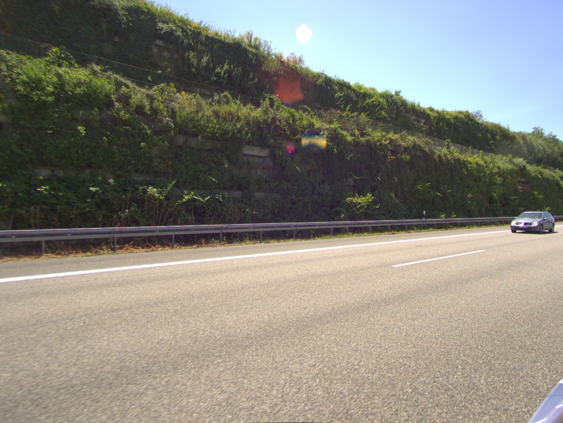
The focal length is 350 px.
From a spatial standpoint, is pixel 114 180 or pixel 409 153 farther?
pixel 409 153

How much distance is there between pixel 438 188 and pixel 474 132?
26.5m

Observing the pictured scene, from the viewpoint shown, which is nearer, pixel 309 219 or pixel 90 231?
pixel 90 231

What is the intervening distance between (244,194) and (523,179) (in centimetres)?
4868

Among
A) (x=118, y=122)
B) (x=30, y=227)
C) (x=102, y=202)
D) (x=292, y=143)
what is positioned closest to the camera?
(x=30, y=227)

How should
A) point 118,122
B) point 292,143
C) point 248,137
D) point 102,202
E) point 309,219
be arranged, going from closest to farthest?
point 102,202 < point 118,122 < point 248,137 < point 309,219 < point 292,143

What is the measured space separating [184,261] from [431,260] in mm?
6967

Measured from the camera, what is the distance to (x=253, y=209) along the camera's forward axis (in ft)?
58.2

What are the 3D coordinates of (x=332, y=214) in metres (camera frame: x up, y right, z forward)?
(-0.15, 3.18, 21.51)

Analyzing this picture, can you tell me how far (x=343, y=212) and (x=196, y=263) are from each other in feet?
44.5

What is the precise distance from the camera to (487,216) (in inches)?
1199

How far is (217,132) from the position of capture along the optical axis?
17.7 metres

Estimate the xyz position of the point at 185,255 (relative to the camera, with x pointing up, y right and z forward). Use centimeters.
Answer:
(-127, -292, 1072)

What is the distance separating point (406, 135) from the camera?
3036 centimetres

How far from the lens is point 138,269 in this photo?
8.31 m

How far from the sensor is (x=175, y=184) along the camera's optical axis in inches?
635

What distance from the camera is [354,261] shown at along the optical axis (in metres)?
9.62

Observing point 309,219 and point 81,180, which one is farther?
point 309,219

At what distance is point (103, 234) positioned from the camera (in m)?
11.4

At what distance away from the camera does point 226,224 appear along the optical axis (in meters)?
14.1

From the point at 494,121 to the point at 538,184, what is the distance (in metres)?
12.1

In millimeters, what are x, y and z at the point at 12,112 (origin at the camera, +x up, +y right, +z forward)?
(3459, -9736, 12893)

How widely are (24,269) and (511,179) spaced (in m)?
51.0
